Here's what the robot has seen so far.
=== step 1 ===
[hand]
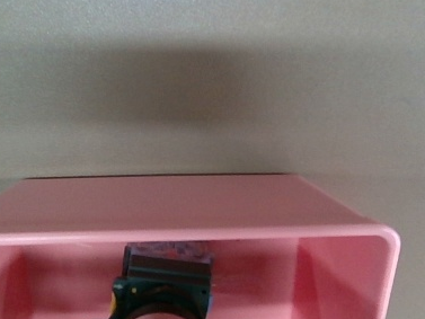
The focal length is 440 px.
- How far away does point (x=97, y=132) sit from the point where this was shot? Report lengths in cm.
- Depth: 18.3cm.
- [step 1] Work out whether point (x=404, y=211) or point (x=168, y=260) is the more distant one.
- Point (x=404, y=211) is more distant.
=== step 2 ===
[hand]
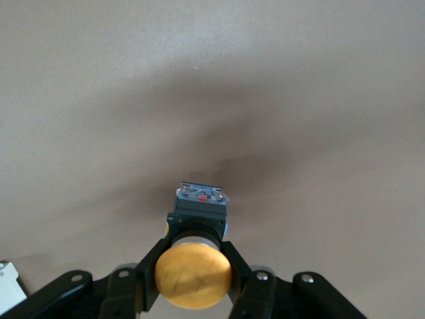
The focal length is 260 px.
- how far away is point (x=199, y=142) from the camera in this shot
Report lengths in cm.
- Estimated at 20.6cm.
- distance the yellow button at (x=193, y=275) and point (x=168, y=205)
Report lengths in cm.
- approx 11.0cm
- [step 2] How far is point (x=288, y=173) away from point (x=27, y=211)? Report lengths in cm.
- About 22.8cm apart.
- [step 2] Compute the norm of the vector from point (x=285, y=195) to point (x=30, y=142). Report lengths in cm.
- About 21.4cm apart.
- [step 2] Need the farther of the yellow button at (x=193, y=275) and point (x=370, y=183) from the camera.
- The farther one is point (x=370, y=183).
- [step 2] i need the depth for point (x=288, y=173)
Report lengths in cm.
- Around 21.8cm.
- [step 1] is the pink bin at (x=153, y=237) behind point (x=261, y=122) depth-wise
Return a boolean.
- false
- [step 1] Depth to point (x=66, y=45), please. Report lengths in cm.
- About 17.2cm from the camera.
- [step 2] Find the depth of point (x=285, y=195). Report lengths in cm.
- Point (x=285, y=195) sits about 22.4cm away.
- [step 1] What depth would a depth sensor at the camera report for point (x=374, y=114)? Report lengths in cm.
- Maybe 19.4cm.
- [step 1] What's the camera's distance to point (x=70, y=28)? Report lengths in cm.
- 17.0cm from the camera.
